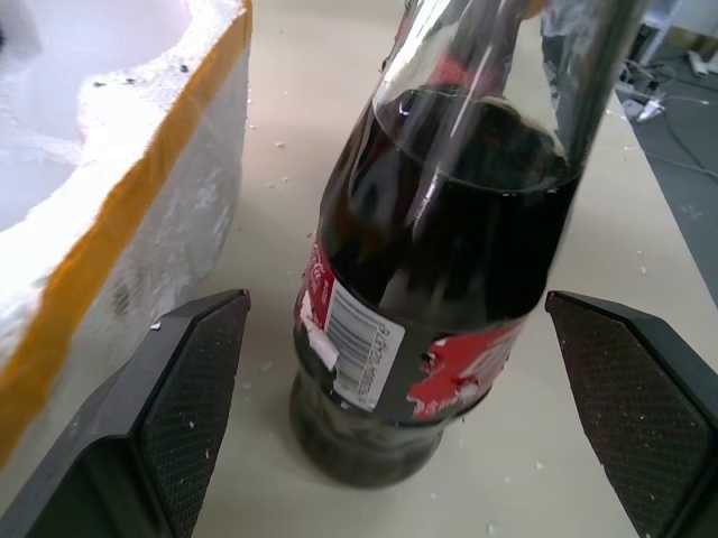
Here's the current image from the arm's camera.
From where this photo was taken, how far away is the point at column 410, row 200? 8 centimeters
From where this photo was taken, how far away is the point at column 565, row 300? 10 centimeters
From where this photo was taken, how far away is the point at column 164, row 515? 6 centimeters
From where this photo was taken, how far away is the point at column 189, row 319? 8 centimeters
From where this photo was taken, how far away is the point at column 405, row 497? 16 centimeters
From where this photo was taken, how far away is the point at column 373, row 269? 9 centimeters
